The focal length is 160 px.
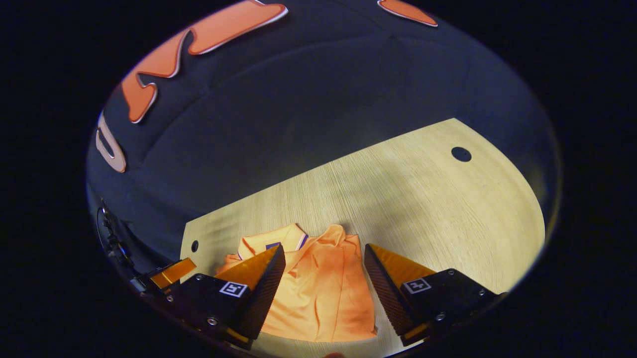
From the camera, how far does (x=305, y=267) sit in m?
0.233

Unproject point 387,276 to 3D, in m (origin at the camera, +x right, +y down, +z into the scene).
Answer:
(0.045, 0.070, 0.082)

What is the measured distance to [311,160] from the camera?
1.180 feet

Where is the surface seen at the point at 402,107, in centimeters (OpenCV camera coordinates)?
(17.1, -17.6, 26.1)

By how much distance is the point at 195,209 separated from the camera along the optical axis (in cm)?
42.9

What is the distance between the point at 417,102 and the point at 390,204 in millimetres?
250

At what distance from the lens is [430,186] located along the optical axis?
244 millimetres

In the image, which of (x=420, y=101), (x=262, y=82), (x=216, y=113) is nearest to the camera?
(x=262, y=82)

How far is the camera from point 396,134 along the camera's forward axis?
33.4cm

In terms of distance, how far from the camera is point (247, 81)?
171 mm

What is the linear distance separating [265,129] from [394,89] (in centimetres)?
25.3

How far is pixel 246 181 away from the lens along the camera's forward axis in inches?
14.71

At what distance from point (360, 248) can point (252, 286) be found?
7.62 inches

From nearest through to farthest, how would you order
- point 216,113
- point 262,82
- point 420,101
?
point 262,82, point 216,113, point 420,101

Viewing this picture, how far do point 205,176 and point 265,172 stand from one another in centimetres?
16.1

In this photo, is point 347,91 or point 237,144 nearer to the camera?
point 347,91

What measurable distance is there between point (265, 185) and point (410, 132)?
16.16 inches

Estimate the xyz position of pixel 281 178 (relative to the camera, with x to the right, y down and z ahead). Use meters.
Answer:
(-0.095, -0.013, 0.396)

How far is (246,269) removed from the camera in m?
0.093

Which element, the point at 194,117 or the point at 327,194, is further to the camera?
the point at 327,194

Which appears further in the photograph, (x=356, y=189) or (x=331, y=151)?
(x=331, y=151)

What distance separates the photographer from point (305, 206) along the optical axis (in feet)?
1.073

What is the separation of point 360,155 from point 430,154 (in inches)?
6.57
